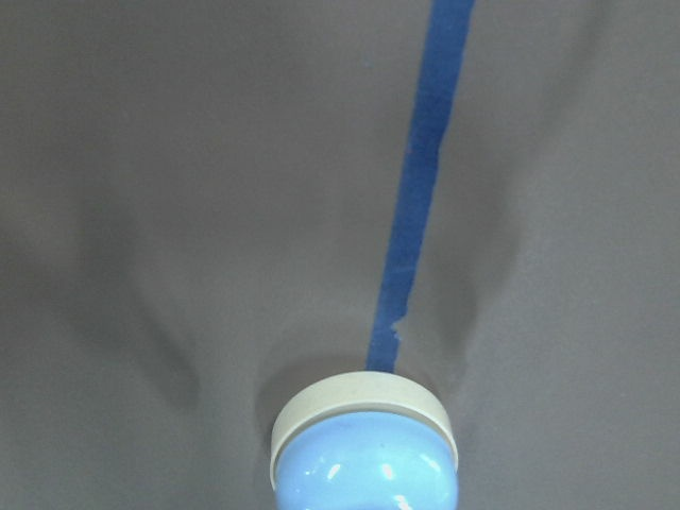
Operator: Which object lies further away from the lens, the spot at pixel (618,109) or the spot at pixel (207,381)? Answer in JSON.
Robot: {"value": "spot at pixel (207,381)"}
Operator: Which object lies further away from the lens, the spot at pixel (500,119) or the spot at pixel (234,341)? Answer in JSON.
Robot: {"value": "spot at pixel (234,341)"}
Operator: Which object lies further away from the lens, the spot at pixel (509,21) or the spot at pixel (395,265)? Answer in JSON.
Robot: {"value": "spot at pixel (395,265)"}
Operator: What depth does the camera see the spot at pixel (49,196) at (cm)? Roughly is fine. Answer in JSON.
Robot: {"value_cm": 15}
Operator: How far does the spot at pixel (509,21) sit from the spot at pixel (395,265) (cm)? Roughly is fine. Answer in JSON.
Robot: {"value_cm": 8}
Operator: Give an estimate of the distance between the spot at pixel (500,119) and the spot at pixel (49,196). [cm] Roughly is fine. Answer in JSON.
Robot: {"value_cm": 13}
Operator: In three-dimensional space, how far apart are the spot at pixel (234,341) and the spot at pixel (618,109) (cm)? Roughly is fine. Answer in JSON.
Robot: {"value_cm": 14}
